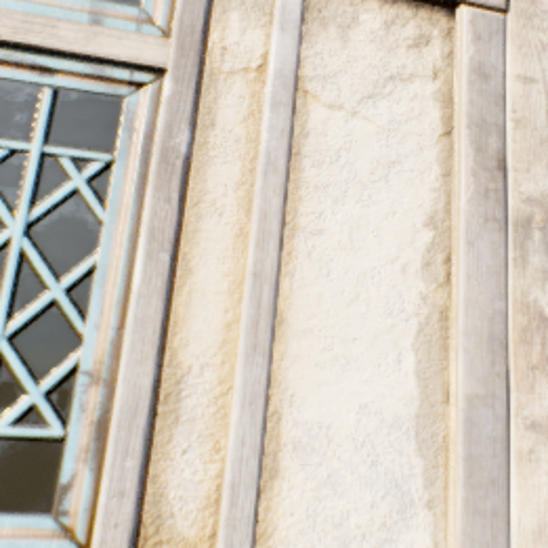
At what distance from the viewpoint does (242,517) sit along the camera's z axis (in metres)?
1.90

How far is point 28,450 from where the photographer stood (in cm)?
189

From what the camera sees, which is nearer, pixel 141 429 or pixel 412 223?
pixel 141 429

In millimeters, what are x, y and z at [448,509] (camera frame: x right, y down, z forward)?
(519, 671, 2020)

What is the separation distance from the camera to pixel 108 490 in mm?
1865

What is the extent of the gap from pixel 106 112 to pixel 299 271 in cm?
75

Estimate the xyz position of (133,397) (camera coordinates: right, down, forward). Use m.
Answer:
(-0.36, 0.31, 1.90)

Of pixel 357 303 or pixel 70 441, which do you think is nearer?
pixel 70 441

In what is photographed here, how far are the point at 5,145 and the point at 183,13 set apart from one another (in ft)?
2.17

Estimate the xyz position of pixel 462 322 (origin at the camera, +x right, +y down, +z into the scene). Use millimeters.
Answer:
(594, 142, 2068)

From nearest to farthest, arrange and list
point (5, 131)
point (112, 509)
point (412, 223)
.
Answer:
point (112, 509), point (5, 131), point (412, 223)

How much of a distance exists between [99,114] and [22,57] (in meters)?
0.28

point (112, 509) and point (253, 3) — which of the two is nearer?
point (112, 509)

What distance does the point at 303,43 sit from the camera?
2.17 metres

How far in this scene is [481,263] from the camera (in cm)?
211

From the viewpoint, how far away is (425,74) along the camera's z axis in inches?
87.4

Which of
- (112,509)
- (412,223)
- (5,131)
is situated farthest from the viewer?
(412,223)

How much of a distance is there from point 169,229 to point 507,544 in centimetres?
133

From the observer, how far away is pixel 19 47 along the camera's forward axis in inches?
79.1

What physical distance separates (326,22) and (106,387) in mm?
1334

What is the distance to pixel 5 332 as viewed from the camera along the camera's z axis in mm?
1920

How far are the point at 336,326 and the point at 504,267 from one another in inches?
23.0

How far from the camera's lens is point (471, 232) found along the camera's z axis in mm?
2117
